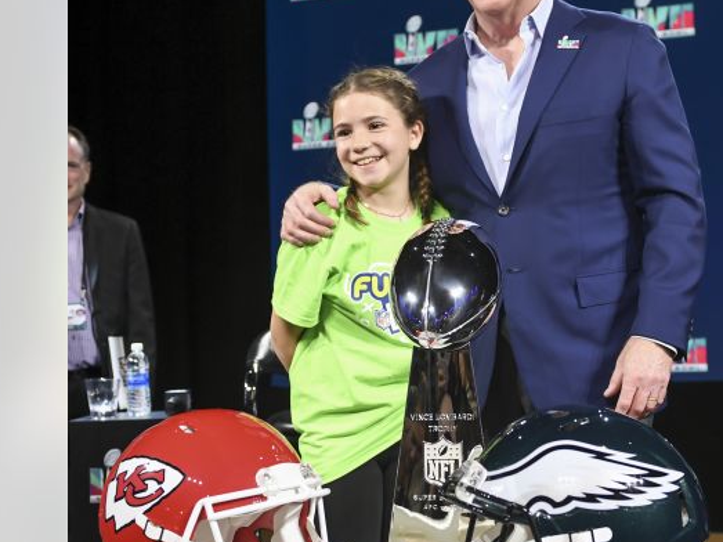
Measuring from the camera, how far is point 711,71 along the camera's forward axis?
98.8 inches

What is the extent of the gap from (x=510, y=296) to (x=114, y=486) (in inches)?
32.9

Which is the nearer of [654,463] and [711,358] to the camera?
[654,463]

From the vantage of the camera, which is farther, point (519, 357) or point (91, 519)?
point (91, 519)

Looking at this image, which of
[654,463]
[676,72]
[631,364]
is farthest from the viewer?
[676,72]

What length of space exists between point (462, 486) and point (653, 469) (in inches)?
7.8

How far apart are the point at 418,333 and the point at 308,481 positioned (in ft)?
0.80

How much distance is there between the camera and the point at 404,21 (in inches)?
99.3

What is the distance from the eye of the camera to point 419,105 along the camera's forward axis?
1.93 m

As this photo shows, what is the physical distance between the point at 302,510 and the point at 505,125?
2.90 feet

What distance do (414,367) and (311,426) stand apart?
56 centimetres

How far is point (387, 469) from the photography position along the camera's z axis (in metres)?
1.90

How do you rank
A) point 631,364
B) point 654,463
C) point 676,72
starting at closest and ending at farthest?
point 654,463 < point 631,364 < point 676,72

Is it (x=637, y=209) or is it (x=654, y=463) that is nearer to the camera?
(x=654, y=463)

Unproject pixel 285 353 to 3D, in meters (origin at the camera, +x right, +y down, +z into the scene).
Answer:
(-0.13, 0.14, 1.97)

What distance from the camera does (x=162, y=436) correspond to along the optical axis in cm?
127

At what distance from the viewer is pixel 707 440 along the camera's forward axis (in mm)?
2692

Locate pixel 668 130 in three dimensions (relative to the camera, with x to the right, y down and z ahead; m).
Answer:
(0.50, -0.23, 1.82)

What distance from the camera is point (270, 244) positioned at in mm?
2684

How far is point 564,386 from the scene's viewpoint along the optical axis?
186 centimetres

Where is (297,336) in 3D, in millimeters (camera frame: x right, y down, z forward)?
(-110, 114, 1947)

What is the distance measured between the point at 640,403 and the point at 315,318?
0.55 meters

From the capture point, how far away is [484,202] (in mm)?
1887
